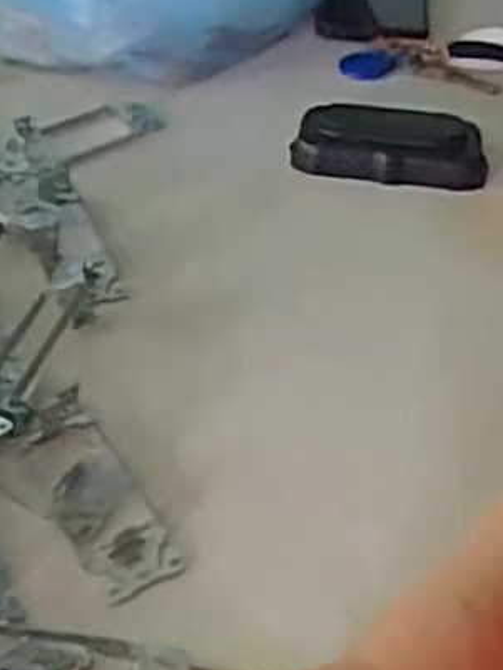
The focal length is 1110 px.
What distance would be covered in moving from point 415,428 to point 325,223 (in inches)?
5.49

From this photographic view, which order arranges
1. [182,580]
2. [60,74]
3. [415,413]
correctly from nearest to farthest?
[182,580], [415,413], [60,74]

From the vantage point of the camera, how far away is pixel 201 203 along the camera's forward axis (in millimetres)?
620

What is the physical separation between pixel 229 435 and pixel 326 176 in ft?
0.644

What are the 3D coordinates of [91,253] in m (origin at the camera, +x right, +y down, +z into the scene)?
(-0.081, -0.042, 0.559)

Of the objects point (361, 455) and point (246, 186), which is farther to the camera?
point (246, 186)

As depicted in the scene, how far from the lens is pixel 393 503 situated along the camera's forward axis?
1.592 ft

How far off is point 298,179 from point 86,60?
6.50 inches

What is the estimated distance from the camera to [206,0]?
0.678 m

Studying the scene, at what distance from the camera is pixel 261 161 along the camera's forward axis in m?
0.646

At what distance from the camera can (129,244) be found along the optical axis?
1.865 ft

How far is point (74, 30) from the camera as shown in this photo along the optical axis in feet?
2.200

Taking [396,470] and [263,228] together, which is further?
[263,228]

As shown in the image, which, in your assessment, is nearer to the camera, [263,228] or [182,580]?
[182,580]

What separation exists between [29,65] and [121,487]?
351mm

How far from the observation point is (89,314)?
517mm

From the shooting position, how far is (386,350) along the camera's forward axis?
1.797ft

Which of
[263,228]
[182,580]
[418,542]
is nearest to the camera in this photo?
[182,580]

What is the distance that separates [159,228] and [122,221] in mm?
20

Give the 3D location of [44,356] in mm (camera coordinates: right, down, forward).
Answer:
(-92, 9, 491)

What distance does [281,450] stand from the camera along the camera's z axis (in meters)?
0.488

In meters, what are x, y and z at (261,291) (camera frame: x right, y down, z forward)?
(0.005, -0.022, 0.568)

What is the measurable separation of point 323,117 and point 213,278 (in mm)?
129
